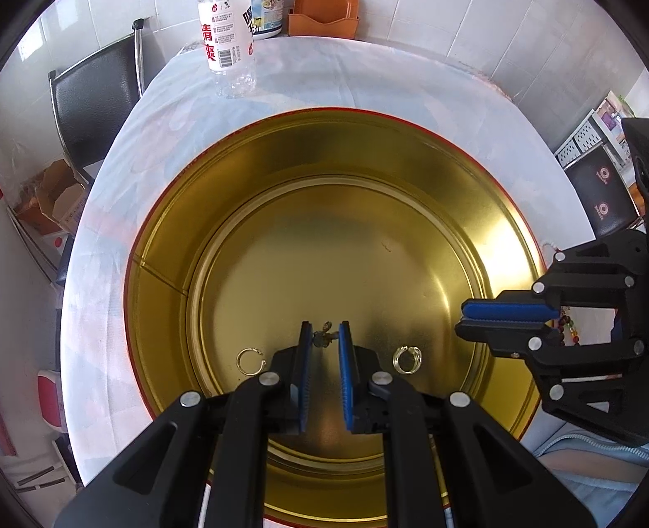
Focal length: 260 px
Input: The pale cloth at (369,79) is less than 7 inches from camera, true?
Output: no
Input: Let me know the depth of the spot at (367,234).
Output: 8.6 inches
Input: the depth at the spot at (471,253)?
Output: 8.4 inches
